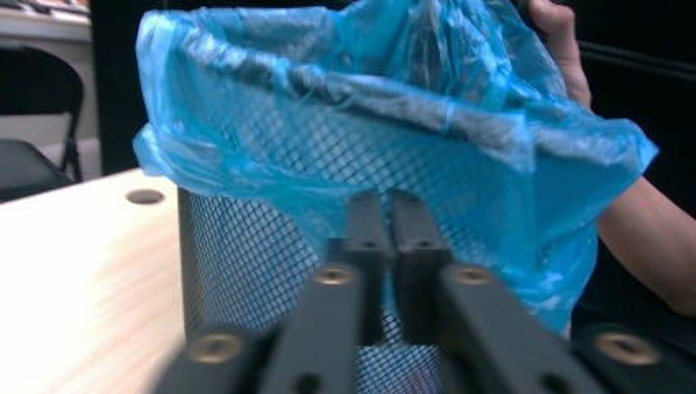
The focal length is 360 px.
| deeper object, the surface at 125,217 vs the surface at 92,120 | The surface at 92,120 |
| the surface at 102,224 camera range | 0.447 metres |
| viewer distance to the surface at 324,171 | 0.122 metres |
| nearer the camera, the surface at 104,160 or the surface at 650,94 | The surface at 650,94 |
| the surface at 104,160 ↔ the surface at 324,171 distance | 1.680 metres |
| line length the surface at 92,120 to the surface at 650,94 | 2.017 metres |
